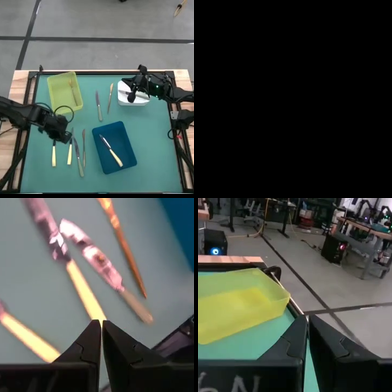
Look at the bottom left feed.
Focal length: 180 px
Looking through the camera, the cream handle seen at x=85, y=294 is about 23.9 cm away.
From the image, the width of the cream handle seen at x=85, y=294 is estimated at 1.9 cm.
